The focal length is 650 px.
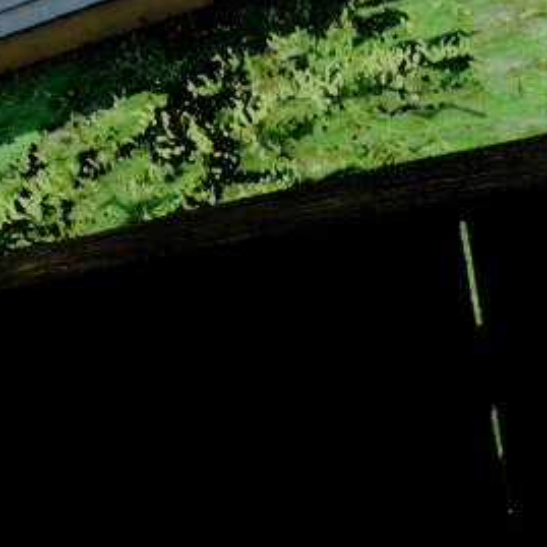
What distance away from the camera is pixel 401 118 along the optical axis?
171 inches

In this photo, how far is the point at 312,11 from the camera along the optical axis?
564 centimetres

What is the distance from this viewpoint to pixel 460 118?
4.18m

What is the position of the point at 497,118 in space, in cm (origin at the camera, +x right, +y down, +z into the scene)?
(129, -93, 408)

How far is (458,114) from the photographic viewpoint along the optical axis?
4210mm

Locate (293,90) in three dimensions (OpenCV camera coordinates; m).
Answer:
(0.12, -1.39, 4.93)

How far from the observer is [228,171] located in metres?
4.56

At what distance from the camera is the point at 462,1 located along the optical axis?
5.00m

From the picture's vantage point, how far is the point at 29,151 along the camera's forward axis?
5.68 m

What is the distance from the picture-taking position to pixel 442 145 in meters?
4.08

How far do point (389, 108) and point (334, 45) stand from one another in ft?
3.40

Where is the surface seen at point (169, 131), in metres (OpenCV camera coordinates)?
(-0.83, -1.12, 4.96)

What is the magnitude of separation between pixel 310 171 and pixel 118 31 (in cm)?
342

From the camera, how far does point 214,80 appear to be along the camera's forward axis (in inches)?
210
